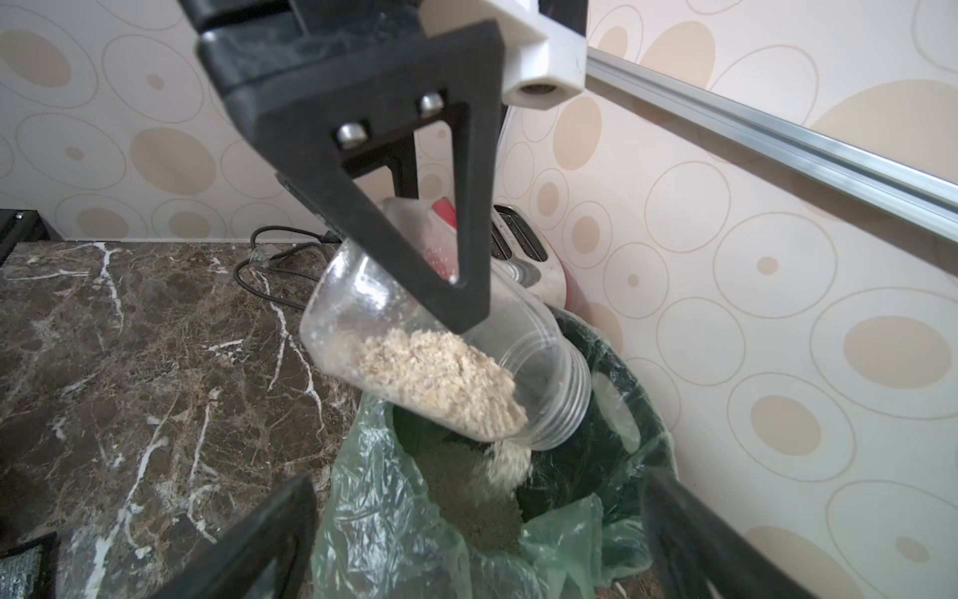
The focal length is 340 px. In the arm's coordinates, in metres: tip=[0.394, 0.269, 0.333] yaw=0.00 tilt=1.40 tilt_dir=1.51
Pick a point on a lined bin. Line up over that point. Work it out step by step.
Lined bin: pixel (616, 455)
Spot straight below the gripper: (424, 570)
Offset right in the picture ≈ 0.150 m
Offset up in the picture ≈ 0.095 m
Picture right, in the arm's axes = (cos(yaw), sin(yaw)) = (cos(0.00), sin(0.00)) = (1.000, 0.000)
Picture up, in the arm's axes = (-sin(yaw), cos(yaw)) = (0.000, 1.000)
Move = offset right * picture right + offset up * picture up = 0.150 * (1.000, 0.000) + 0.095 * (0.000, 1.000) = (0.150, 0.095) m
New position = tip + move = (0.394, 0.269) + (0.150, 0.095) = (0.544, 0.364) m
Distance to move = sqrt(0.150^2 + 0.095^2) = 0.178 m
Lined up before moving (within 0.02 m)? 0.178 >= 0.02, so no
